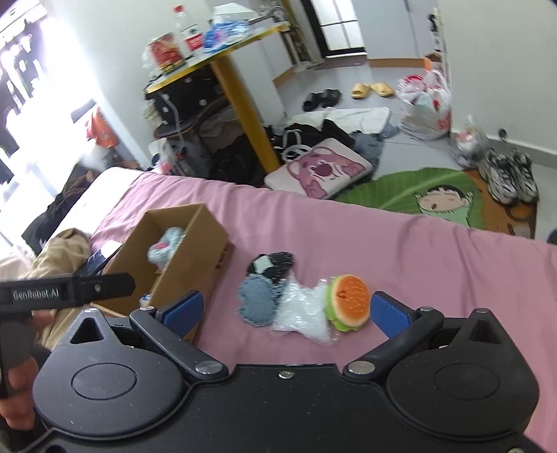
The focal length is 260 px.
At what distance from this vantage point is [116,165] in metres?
2.031

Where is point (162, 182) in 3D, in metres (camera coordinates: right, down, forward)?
(-0.348, -0.135, 0.662)

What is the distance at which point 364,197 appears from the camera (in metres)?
0.971

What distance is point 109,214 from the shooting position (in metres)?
0.703

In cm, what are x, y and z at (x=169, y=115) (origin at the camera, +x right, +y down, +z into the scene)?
(-62.9, -61.7, 120.0)

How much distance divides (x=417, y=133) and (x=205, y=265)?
1152 mm

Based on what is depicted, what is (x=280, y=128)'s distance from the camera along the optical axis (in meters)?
1.417

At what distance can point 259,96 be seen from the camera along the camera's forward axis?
1.470 meters

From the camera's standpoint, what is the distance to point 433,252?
0.889ft

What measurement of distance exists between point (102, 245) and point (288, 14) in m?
2.941

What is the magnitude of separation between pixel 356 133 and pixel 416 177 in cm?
45.9

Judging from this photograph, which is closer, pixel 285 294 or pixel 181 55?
pixel 285 294

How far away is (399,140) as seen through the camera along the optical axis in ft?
3.715

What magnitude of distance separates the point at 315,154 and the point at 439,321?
107.9 cm

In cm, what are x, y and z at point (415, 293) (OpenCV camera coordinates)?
(14.1, 6.9, 25.1)

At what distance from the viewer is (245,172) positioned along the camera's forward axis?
1188 millimetres

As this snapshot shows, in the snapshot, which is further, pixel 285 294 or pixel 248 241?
pixel 248 241

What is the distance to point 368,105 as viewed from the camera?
145.9cm

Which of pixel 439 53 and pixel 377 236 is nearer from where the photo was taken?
pixel 377 236

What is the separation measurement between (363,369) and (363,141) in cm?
129.2

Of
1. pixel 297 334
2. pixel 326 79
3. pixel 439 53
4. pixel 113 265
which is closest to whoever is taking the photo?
pixel 297 334

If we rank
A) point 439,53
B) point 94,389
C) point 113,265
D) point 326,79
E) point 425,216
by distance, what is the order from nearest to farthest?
1. point 94,389
2. point 425,216
3. point 113,265
4. point 439,53
5. point 326,79

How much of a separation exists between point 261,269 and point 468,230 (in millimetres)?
274
